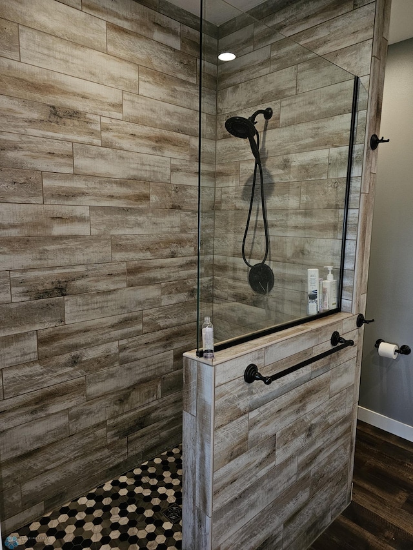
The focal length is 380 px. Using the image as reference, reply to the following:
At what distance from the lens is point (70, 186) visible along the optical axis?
1853 mm

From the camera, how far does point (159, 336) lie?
2.36 meters

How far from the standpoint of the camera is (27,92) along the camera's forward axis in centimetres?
168

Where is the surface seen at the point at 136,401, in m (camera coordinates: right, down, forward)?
(-0.42, 0.76, 2.28)

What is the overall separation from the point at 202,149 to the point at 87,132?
927 mm

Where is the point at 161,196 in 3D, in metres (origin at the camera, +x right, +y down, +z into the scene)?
(-0.27, -0.47, 2.24)

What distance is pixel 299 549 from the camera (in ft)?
5.82

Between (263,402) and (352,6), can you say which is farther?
(352,6)

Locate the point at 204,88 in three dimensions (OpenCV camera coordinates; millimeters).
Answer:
(-7, -607, 1228)

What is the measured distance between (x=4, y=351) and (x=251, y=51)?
1610mm

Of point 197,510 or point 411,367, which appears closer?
point 197,510

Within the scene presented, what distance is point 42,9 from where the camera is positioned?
1.68 m

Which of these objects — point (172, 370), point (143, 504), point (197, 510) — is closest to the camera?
point (197, 510)

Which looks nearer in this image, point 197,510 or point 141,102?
point 197,510

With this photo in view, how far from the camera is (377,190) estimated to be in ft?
8.80

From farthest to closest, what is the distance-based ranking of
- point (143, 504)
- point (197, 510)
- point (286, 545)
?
point (143, 504)
point (286, 545)
point (197, 510)

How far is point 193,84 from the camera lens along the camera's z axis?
7.61 feet

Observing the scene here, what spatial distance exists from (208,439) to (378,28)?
190cm

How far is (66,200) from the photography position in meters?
1.84

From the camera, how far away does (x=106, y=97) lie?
1.94m

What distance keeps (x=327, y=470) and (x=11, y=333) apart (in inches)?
65.1

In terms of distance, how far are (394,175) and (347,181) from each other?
95 centimetres

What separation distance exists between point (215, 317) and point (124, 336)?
3.31 ft
